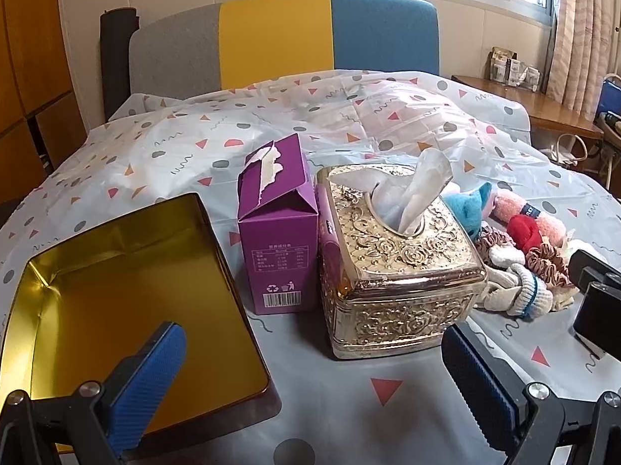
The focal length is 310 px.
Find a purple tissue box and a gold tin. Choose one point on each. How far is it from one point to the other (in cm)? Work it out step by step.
Purple tissue box: pixel (278, 220), depth: about 21.9 cm
Gold tin: pixel (391, 290), depth: about 19.6 cm
Difference in the image plane: about 9.0 cm
Depth difference = 21.9 - 19.6 = 2.3 cm
Distance = sqrt(difference in the image plane^2 + depth difference^2) = sqrt(9.0^2 + 2.3^2) = 9.3 cm
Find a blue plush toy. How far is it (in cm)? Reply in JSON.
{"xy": [470, 207], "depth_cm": 31.8}
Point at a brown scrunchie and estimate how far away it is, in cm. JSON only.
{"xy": [545, 261], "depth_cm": 26.4}
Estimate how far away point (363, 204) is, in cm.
25.3
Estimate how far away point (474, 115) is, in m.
0.730
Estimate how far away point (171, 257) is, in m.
0.350
